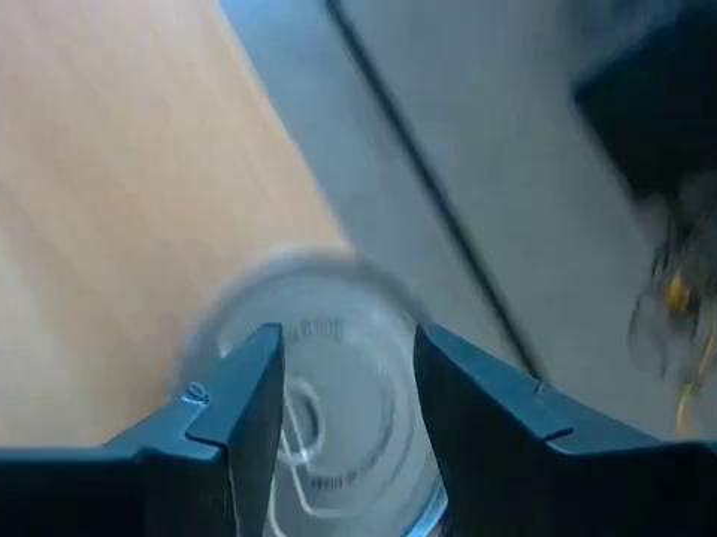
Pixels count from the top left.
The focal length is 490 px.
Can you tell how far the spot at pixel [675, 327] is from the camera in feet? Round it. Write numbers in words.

seven feet

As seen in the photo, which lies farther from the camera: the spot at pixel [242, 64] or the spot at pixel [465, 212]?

the spot at pixel [465, 212]

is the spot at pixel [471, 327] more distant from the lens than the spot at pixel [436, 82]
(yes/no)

no

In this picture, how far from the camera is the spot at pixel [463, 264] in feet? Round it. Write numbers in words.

five feet

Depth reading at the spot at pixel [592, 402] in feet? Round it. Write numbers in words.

six feet

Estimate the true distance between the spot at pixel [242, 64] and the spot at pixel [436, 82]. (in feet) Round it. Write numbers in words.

six feet

